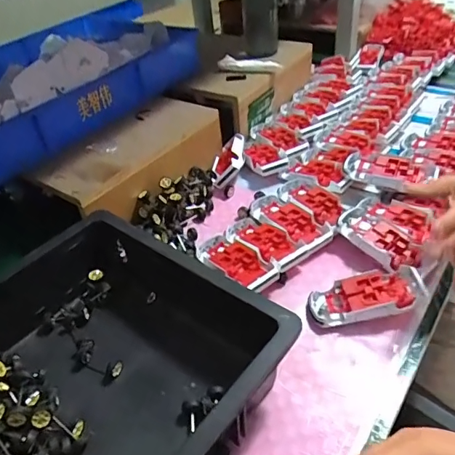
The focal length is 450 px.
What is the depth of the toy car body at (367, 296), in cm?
52.7
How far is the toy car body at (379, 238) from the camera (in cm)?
58.9
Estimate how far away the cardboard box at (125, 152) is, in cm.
72.9
